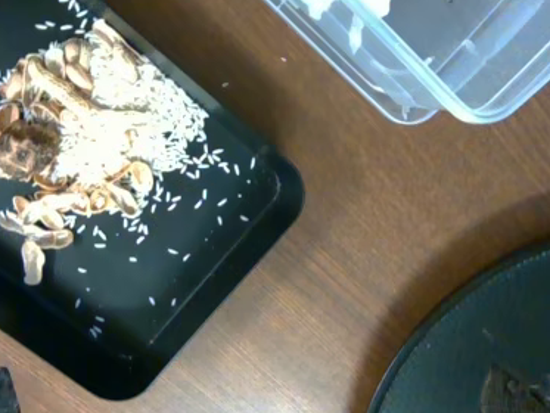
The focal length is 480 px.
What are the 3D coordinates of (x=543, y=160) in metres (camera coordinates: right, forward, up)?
(0.187, 0.342, 0.032)

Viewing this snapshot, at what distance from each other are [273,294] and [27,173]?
0.587 feet

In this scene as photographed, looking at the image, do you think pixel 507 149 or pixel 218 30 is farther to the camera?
pixel 507 149

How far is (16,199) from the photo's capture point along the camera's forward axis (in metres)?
0.297

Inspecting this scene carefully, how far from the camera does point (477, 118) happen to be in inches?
8.53

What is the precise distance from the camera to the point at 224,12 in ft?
0.988

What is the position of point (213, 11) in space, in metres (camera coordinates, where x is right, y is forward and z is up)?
(-0.039, 0.300, 0.122)

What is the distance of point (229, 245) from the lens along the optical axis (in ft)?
1.058

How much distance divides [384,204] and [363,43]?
4.18 inches

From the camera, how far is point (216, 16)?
0.988 feet

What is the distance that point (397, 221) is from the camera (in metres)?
0.337

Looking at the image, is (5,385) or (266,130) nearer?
(5,385)

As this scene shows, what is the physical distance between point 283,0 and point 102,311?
0.235m

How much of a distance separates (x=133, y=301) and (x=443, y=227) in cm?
22.1

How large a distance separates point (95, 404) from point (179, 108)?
218mm

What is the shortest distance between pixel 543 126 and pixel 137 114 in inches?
10.77

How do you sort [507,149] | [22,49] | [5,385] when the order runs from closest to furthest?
[5,385] < [22,49] < [507,149]

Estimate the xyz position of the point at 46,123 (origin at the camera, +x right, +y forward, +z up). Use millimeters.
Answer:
(-141, 289, 51)

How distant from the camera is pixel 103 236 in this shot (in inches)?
12.23

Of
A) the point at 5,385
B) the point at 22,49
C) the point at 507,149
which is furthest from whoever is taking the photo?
the point at 507,149

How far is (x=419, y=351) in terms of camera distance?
1.149ft

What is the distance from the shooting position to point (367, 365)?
1.155 ft
